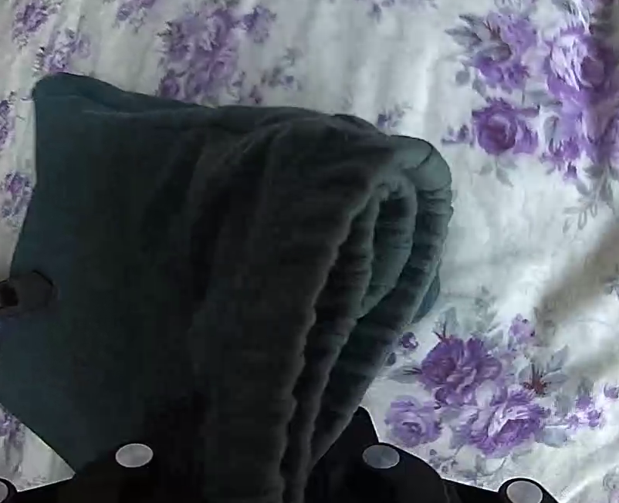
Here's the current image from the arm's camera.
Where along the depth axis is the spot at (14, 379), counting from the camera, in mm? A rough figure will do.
The spot at (14, 379) sits about 229 mm away.
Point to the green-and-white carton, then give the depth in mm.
I can't answer that: there isn't a green-and-white carton in the photo.
